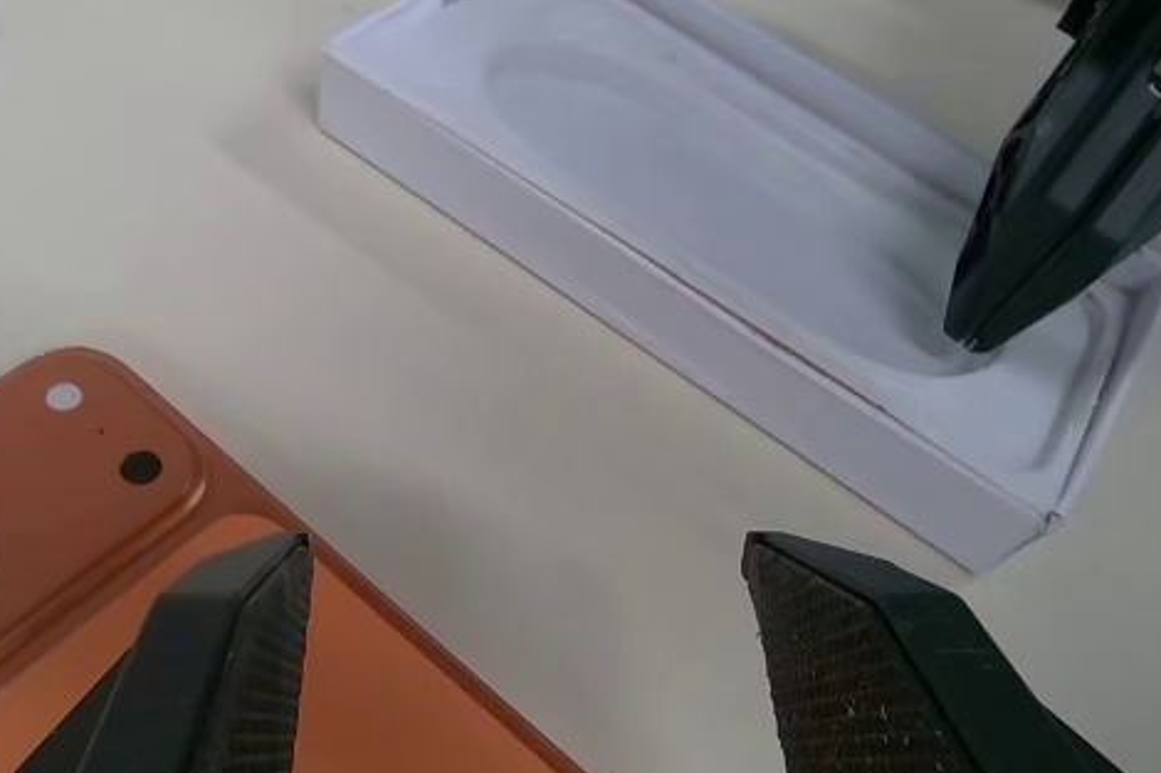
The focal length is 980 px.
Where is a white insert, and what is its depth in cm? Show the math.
Pixel: (762, 156)
Edge pixels: (423, 4), (1093, 410)
Span in pixels = sqrt((1093 - 423)^2 + (410 - 4)^2) = 783 px
Physical span ≈ 17.6 cm
Distance from the camera = focal length * physical span / span in pixels = 980 * 17.6 / 783 = 22.0 cm
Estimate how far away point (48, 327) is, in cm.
19.3
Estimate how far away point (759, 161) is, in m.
0.239
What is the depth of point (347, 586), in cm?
15.9
